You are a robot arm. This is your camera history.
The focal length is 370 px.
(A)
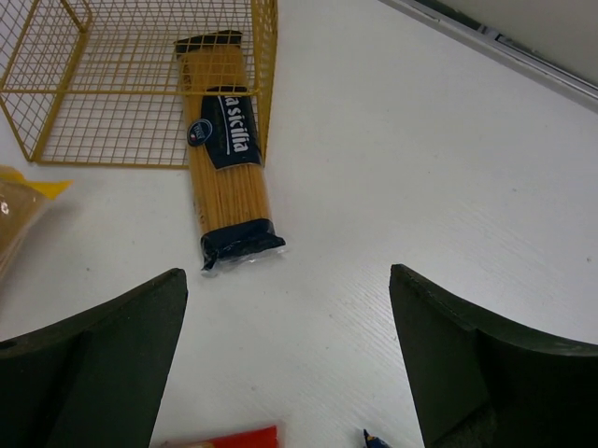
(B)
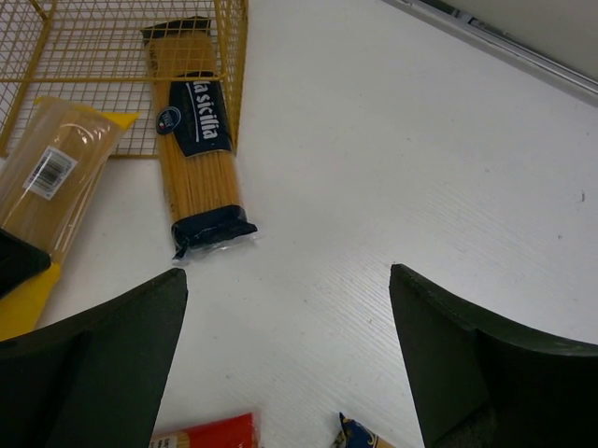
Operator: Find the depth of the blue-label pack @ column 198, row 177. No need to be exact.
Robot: 0.34 meters.
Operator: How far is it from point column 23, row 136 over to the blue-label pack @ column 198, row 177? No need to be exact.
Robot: 0.14 meters.
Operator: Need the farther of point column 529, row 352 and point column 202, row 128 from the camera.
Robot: Point column 202, row 128.
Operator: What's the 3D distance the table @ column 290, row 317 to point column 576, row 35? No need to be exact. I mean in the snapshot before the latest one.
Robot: 0.44 meters.
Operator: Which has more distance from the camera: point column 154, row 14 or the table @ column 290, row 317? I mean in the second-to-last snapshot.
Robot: Point column 154, row 14.
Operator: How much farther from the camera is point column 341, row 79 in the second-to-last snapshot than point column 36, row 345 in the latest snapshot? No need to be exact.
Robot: 0.36 meters.
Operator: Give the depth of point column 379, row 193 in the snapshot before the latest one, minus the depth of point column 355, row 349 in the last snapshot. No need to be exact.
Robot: 0.06 meters.
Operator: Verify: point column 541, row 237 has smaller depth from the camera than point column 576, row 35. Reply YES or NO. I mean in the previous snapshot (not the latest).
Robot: YES.
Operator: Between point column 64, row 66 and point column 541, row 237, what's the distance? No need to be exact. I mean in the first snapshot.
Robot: 0.58 meters.
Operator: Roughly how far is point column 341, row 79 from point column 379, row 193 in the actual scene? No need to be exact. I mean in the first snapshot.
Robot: 0.15 meters.
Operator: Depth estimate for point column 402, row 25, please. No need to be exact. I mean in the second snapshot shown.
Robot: 0.45 meters.
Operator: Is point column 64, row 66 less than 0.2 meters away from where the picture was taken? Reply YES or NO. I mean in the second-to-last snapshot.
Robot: NO.
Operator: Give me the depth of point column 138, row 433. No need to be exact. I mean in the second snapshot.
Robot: 0.10 meters.
